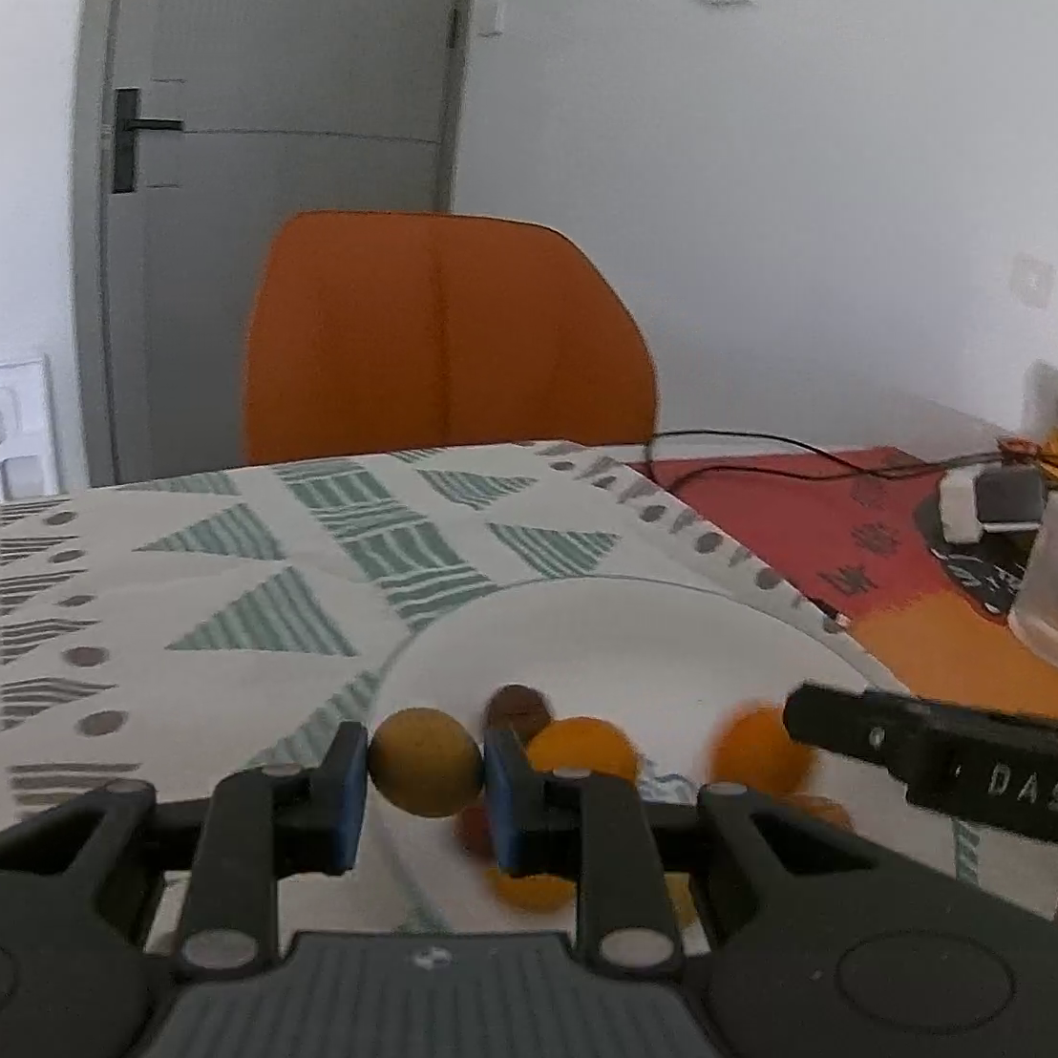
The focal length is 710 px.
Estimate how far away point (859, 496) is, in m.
0.553
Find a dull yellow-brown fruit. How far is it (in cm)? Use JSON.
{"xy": [425, 773], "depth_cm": 13.6}
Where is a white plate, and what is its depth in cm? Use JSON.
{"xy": [676, 624], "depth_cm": 29.1}
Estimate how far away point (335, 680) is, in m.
0.284
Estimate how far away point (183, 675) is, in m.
0.275
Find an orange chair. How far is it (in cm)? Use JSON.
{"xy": [447, 337], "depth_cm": 75.4}
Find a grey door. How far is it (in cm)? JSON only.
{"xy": [285, 175], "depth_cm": 139.6}
